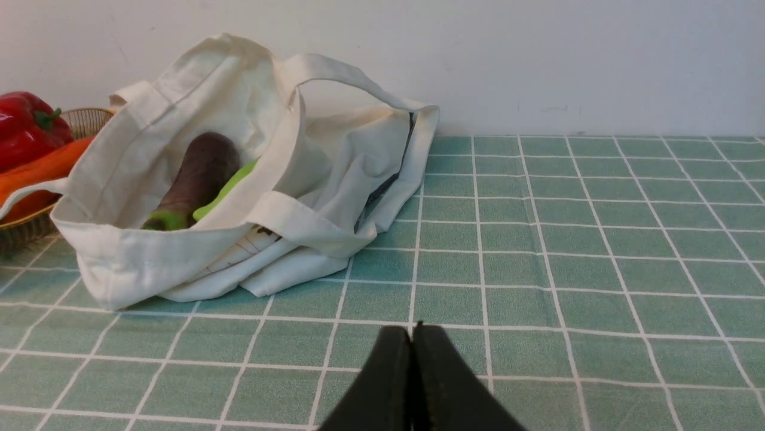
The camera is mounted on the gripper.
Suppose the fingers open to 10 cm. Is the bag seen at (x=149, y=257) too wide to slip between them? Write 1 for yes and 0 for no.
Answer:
1
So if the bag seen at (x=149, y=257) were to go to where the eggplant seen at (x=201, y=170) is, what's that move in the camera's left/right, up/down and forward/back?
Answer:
0.3 cm right, 6.2 cm up, 8.7 cm forward
